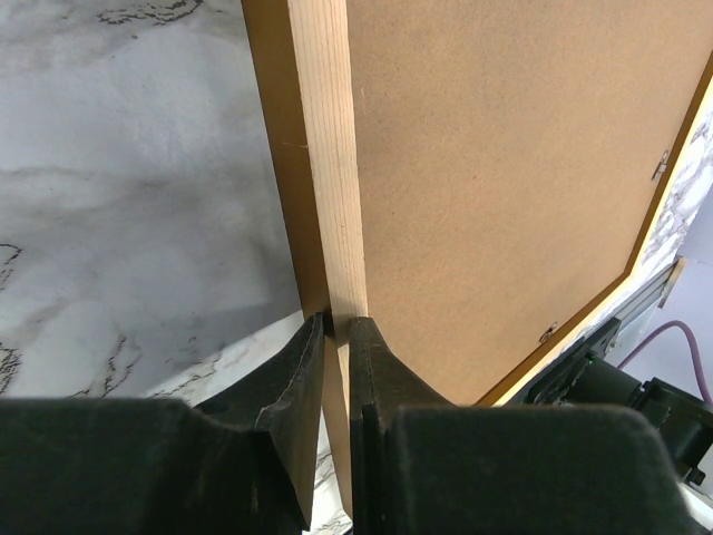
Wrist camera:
Operator: Quick check: how far is pixel [291, 256] from pixel [212, 480], in inches? Number only.
Robot: 4.3
Operator: Please tell me the depth of pixel [560, 357] as seen from the camera. (Unit: inches) Number only.
Robot: 17.7
Operator: Pixel [212, 480] is how far from the camera, in inches? Number only.
Robot: 1.5
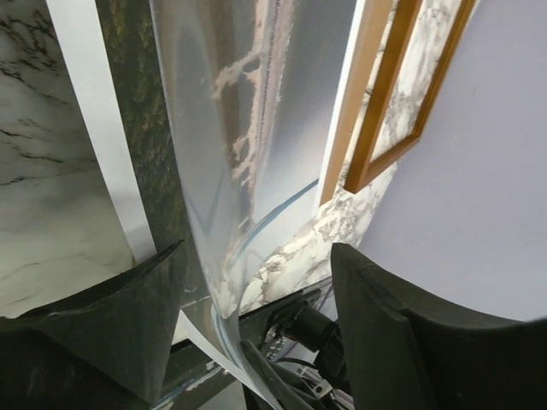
Operator: Quick check: how far is pixel [296, 235] from pixel [327, 98], in inches? Number only.
Robot: 7.0
Operator: Please tell me the depth of pixel [51, 72] as seen from the camera. (Unit: inches) Number only.
Robot: 5.2
Operator: Pixel [327, 98] is how far from the camera, in inches? Number only.
Robot: 12.8
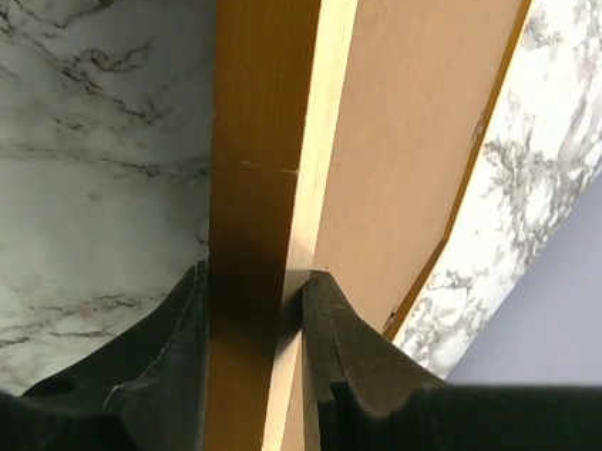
Operator: Quick check: how far is pixel [248, 353] from pixel [554, 269], in inches? Number only.
Robot: 29.1
Operator: Please tell me the depth of pixel [554, 269] as seen from the camera. (Unit: inches) Number only.
Robot: 30.7
Operator: Pixel [523, 4] is how far from the camera, in inches? Number only.
Robot: 14.4
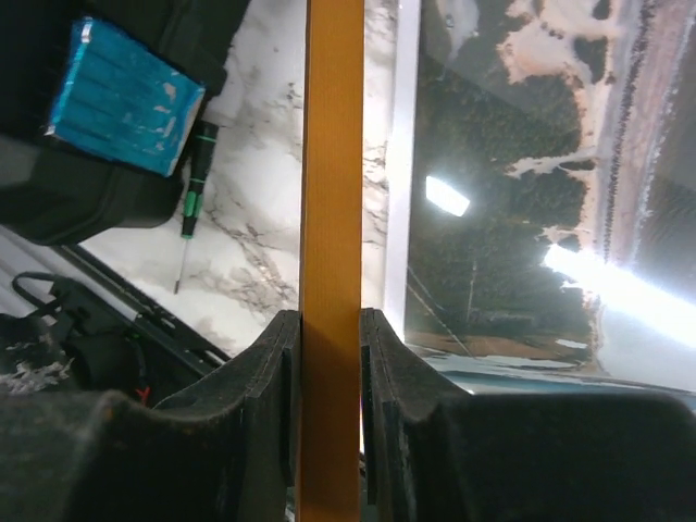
Operator: Quick check: how far is pixel [311, 434] from pixel [604, 152], in inches? Number only.
Robot: 10.9
Operator: Please tell me the depth of pixel [339, 295] as seen from the camera. (Unit: inches) Number only.
Robot: 5.3
Operator: Pixel [244, 120] is how far from the camera, in inches? Number only.
Robot: 14.0
